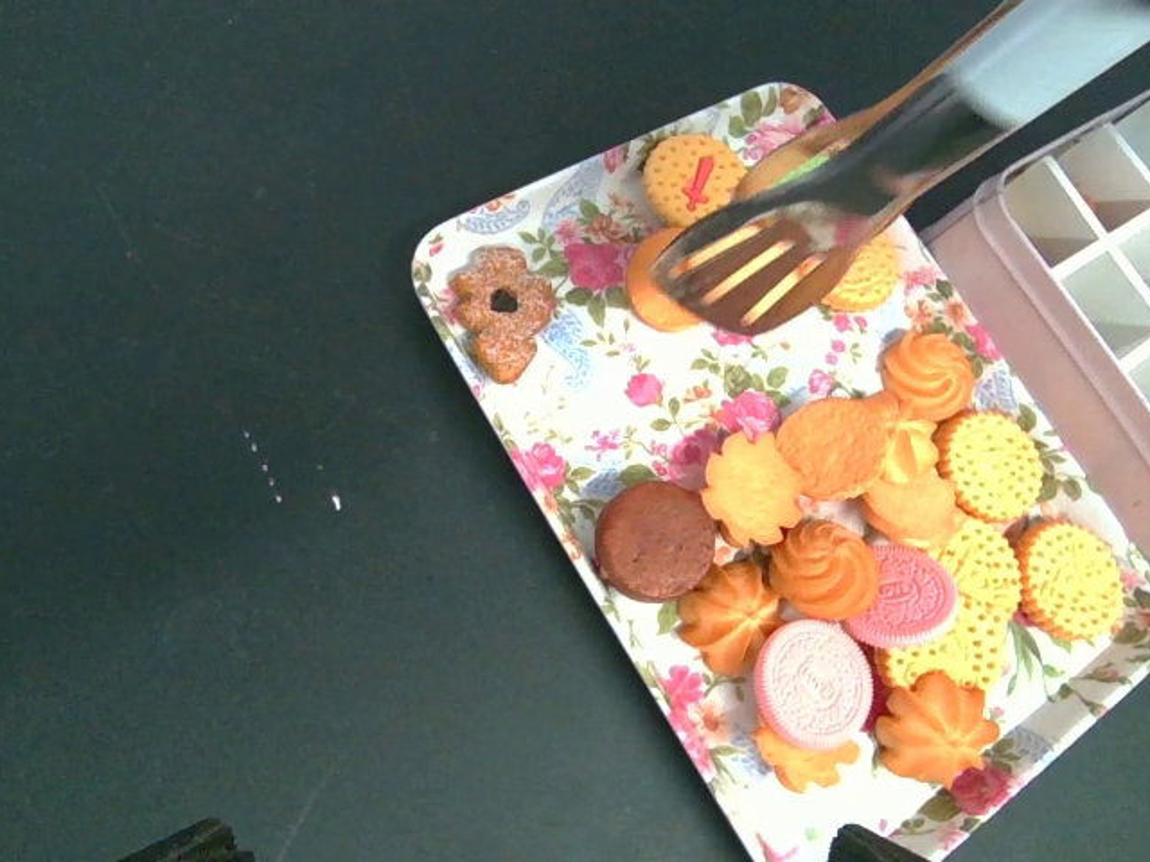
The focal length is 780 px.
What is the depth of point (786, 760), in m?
0.27
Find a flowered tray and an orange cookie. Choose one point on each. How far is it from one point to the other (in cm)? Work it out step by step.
Flowered tray: at (619, 412), depth ≈ 31.1 cm
Orange cookie: at (831, 439), depth ≈ 30.8 cm
Gap in the image plane ≈ 8.4 cm
Depth gap = 31.1 − 30.8 = 0.3 cm
Straight-line distance = √(gap in the image plane² + depth gap²) = √(8.4² + 0.3²) = 8.4 cm
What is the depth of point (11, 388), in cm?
27.6
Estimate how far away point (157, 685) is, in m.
0.26
